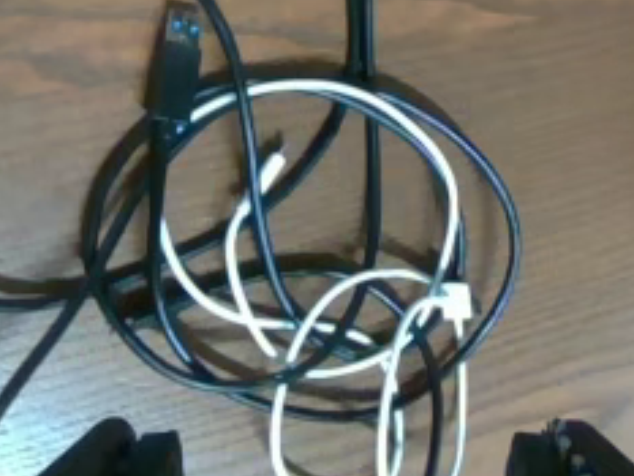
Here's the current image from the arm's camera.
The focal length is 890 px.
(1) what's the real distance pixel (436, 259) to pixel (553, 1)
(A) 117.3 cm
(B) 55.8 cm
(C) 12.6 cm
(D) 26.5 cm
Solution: (C) 12.6 cm
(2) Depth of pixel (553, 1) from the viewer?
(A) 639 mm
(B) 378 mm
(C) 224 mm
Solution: (B) 378 mm
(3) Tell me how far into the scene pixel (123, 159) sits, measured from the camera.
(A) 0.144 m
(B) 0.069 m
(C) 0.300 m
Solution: (C) 0.300 m
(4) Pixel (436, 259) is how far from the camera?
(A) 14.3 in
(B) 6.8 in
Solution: (A) 14.3 in
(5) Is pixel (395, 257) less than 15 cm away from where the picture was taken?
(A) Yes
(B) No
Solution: (B) No
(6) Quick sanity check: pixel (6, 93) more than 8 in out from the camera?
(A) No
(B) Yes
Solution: (B) Yes
